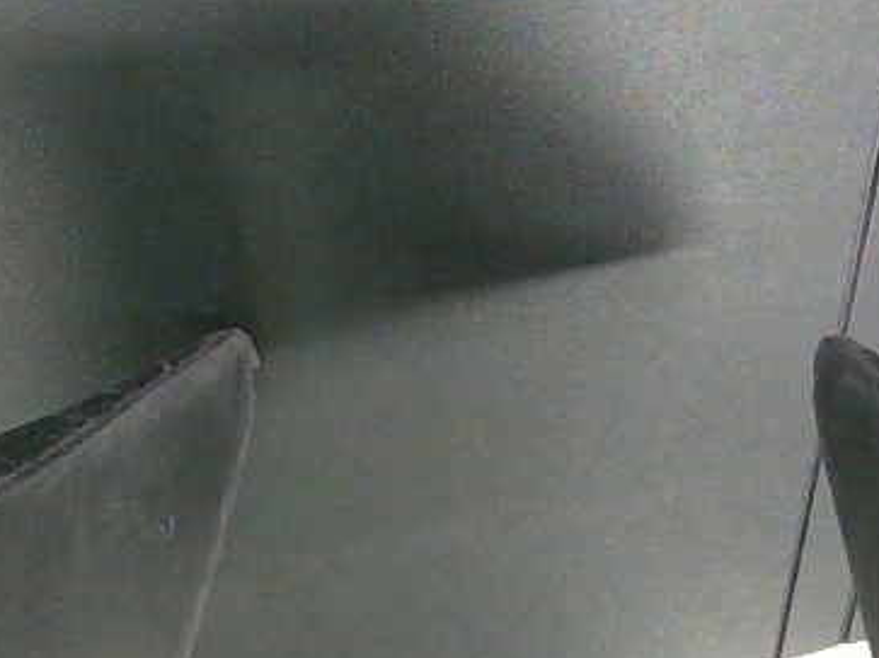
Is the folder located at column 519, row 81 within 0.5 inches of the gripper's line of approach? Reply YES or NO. NO
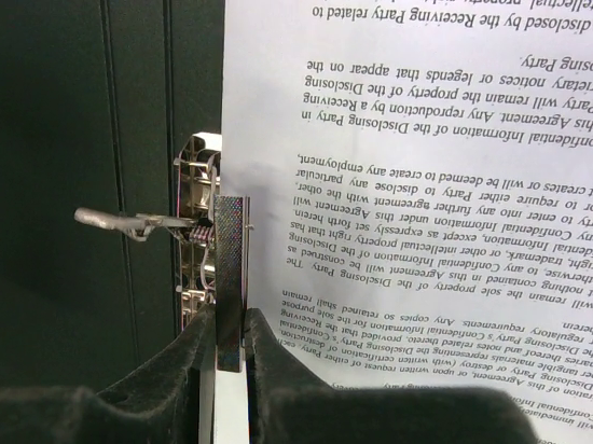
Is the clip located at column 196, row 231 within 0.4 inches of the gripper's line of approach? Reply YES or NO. NO
